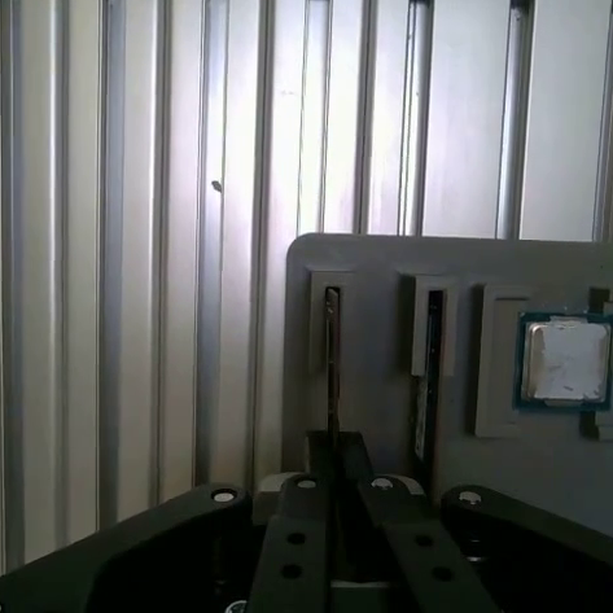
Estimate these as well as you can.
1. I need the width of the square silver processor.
3.2 centimeters
